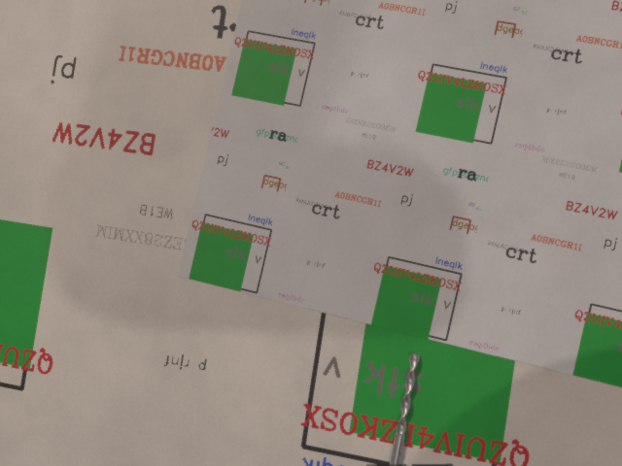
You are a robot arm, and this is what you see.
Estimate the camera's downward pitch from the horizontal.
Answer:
roughly 77 deg
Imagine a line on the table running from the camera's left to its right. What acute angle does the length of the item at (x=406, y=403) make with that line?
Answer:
roughly 79 deg
